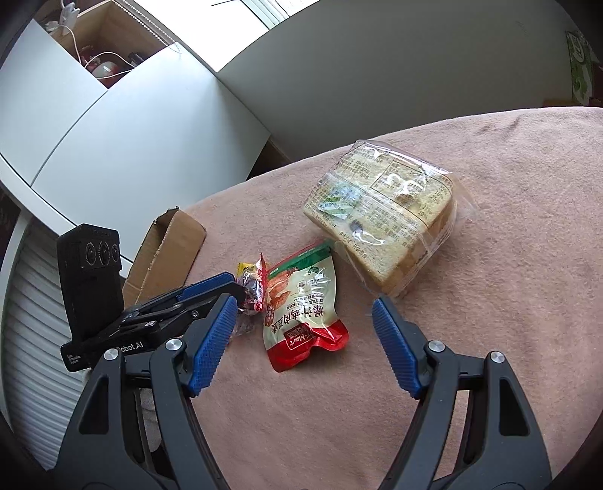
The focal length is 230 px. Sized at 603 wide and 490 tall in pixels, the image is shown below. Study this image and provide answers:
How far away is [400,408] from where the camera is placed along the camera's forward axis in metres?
0.097

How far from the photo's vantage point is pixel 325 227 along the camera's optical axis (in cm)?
16.9

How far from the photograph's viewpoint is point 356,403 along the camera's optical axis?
0.112 metres

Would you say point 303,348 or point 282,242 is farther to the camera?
point 282,242

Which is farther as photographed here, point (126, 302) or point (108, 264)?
point (126, 302)

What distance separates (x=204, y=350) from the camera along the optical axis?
73 millimetres

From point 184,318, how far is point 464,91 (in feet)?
2.493

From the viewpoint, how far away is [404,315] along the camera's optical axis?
12.9 centimetres

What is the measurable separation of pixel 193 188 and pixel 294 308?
20.79 inches

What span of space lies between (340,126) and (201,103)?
0.452m

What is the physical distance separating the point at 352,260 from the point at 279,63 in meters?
0.663

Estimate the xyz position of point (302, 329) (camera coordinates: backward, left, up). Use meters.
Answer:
(-0.154, 0.000, -0.064)

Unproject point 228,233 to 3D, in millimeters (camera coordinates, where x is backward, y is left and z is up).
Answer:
(-309, 102, 6)

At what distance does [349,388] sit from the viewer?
12.1 centimetres

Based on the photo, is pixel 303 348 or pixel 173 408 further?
pixel 303 348

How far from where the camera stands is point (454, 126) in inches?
6.71

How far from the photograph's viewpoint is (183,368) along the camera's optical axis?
0.209 ft

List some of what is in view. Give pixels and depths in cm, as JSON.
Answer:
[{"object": "bread loaf", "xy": [384, 215], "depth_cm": 13.0}, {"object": "dried-fruit packet", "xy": [254, 290], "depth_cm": 17.8}, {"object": "red-and-white pouch", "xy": [301, 308], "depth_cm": 16.1}]
